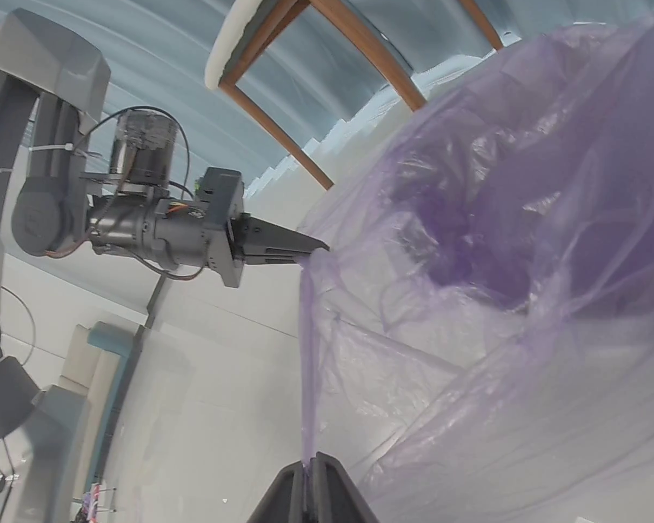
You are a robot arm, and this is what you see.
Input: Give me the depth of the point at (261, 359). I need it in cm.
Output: ~67.7 cm.
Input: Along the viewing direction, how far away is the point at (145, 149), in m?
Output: ~0.202 m.
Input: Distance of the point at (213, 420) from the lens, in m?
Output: ~0.712 m.
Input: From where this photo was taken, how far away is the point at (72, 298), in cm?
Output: ~237.6 cm.
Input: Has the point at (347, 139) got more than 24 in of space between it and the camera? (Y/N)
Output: Y.
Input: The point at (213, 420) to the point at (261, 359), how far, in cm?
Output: ~28.5 cm.
